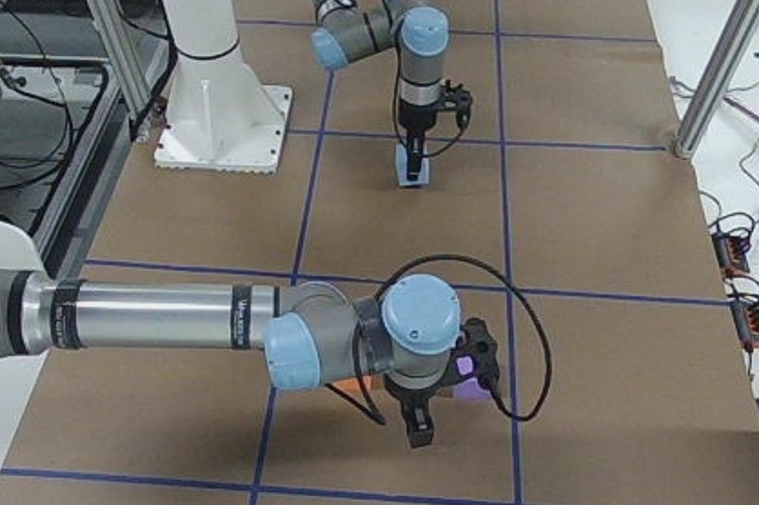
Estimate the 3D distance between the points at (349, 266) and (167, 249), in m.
0.351
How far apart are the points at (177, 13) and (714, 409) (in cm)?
114.6
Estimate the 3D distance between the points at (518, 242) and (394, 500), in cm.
56.2
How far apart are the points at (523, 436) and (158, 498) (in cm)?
57.0
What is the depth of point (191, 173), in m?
1.398
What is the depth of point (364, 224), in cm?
132.2
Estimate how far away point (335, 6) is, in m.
1.226
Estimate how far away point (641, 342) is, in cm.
117.2
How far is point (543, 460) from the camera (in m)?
1.045
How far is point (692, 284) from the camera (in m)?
1.240
